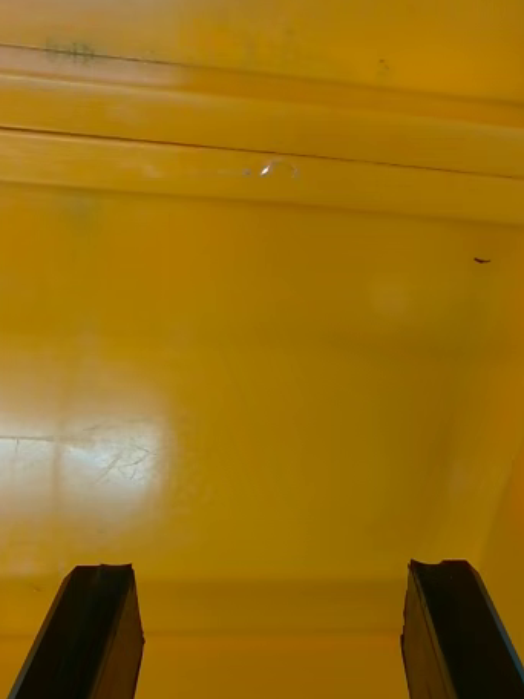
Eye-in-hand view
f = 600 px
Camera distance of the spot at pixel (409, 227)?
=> 0.258 m
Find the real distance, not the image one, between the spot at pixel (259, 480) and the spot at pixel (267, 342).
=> 0.080 m
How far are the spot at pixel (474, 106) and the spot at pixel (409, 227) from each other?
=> 0.056 m
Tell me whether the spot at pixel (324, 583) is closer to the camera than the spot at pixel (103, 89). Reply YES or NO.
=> NO
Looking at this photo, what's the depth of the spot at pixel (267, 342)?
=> 0.279 m
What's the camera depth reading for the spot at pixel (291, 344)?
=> 0.281 m
